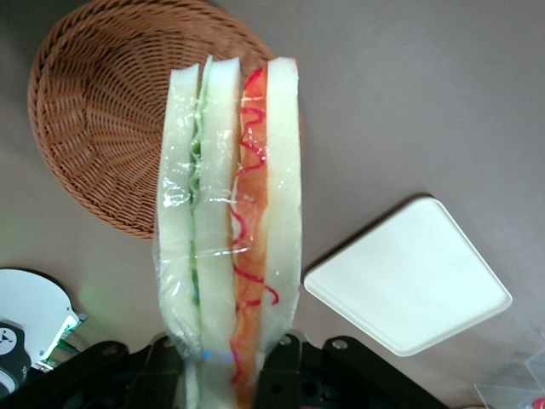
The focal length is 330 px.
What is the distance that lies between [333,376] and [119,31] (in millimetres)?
360

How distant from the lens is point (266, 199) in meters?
0.101

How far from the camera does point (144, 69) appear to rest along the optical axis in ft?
1.177

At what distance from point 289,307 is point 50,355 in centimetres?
70.3

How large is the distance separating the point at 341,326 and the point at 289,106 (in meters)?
0.643

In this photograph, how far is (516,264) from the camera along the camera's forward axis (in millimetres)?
600

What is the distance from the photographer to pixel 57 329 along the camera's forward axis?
0.560 metres

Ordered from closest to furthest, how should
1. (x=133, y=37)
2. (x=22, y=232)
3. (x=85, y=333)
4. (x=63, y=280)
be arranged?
(x=133, y=37), (x=22, y=232), (x=63, y=280), (x=85, y=333)

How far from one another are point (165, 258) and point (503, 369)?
1019mm

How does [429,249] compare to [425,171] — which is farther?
[429,249]

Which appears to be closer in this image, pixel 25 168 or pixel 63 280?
pixel 25 168

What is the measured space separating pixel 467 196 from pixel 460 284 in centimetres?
20.5

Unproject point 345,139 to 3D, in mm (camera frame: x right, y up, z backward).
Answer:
(93, 92, -437)

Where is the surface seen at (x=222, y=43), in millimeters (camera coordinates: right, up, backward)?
(-54, 170, -338)

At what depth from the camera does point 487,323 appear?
703 mm

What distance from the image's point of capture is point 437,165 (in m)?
0.470

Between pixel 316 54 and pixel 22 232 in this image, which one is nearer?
pixel 316 54

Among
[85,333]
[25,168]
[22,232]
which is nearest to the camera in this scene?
[25,168]

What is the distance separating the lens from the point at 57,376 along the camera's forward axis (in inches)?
3.82

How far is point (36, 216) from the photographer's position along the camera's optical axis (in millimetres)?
475

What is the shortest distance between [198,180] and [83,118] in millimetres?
361

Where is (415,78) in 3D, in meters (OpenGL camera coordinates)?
(0.171, 0.157, -0.397)

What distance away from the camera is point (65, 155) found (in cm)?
37.9
